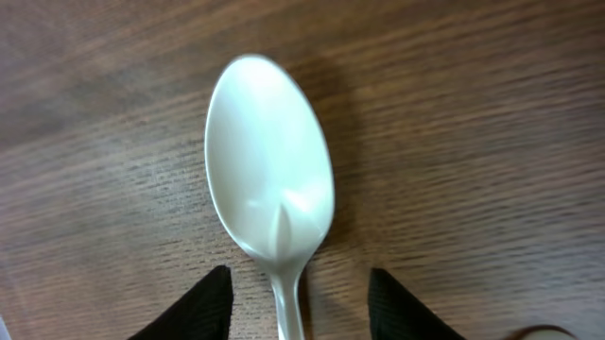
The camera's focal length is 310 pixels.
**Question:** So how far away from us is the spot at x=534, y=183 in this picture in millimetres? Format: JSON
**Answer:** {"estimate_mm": 86}

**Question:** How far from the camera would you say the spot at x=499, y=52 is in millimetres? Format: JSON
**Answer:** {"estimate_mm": 83}

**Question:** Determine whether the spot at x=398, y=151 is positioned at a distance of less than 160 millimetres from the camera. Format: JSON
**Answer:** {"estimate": true}

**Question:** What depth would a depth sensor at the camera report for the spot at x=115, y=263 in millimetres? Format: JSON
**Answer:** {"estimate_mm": 116}

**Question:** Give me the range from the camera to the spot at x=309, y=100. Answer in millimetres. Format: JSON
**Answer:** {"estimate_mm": 94}

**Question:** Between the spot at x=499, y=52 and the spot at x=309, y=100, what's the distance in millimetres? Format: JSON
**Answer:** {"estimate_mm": 54}

